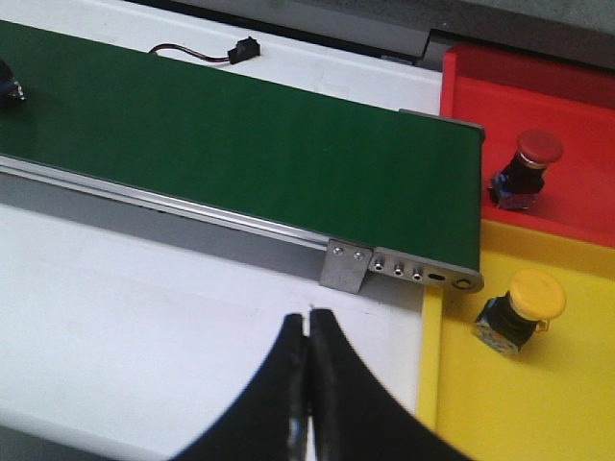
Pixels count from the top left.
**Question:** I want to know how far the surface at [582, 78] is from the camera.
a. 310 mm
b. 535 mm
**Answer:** b

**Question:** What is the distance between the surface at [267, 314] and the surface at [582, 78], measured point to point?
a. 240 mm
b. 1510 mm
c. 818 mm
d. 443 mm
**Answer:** d

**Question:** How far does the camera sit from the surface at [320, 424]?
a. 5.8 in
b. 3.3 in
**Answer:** b

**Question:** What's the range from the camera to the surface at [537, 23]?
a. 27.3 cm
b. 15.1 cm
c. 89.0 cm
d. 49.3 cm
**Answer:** d

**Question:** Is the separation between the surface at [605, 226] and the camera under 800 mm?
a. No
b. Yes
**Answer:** b

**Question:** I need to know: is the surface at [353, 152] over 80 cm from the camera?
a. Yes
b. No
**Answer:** b

